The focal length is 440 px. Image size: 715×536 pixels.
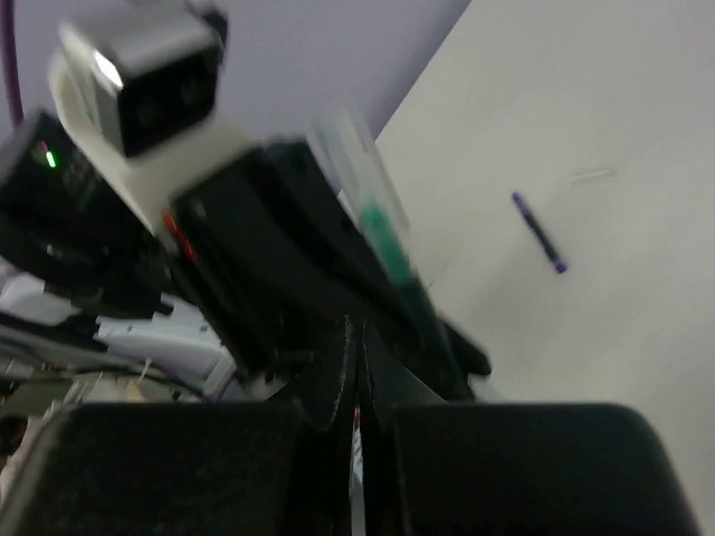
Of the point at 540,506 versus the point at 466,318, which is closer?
the point at 540,506

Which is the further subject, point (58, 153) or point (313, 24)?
point (313, 24)

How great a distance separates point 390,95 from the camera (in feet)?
2.42

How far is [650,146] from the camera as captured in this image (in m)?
0.41

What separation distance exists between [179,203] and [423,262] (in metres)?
0.41

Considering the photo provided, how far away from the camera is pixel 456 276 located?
0.50m

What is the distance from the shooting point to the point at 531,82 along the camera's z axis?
54.1 cm

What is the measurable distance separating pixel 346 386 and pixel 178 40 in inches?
4.52

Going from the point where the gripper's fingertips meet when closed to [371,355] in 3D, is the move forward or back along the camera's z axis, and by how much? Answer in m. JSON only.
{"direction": "back", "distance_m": 0.042}

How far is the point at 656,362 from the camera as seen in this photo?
336mm

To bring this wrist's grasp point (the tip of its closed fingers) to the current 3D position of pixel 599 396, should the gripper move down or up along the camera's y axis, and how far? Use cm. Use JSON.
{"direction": "down", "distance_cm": 8.2}

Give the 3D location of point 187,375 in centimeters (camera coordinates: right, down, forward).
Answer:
(-29.4, 17.3, 73.3)

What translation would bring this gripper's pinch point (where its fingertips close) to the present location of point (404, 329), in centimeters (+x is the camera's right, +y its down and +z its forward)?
(1.9, 0.3, 2.4)

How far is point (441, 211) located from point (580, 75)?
8.58 inches

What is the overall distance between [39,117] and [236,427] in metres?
0.22

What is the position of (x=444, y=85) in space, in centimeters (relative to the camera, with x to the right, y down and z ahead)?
(12.4, -28.2, 65.5)

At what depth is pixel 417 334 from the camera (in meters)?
0.17

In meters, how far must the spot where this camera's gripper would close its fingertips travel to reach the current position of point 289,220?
0.05

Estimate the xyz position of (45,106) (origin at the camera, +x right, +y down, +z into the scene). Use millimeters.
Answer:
(-376, -197, 513)

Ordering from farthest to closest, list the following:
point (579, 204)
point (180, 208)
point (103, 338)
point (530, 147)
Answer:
point (530, 147) → point (103, 338) → point (579, 204) → point (180, 208)

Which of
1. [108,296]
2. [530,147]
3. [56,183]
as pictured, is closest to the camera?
[56,183]

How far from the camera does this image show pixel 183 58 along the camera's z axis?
0.428ft

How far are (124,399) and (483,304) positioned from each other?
0.66 metres

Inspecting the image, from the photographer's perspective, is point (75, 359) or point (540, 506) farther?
point (75, 359)

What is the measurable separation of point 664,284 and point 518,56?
0.37 meters

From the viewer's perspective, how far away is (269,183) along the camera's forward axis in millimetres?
172

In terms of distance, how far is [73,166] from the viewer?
0.602 feet
